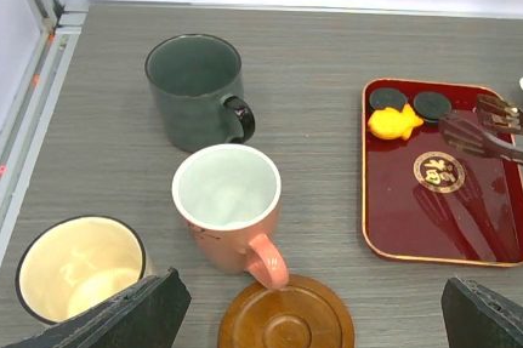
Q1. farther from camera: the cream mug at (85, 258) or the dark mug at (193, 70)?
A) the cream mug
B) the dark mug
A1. B) the dark mug

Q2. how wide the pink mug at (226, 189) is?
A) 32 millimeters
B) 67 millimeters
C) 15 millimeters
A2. B) 67 millimeters

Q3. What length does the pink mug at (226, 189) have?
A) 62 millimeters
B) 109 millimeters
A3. B) 109 millimeters

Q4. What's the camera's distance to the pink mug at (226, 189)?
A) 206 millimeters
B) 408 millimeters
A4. B) 408 millimeters

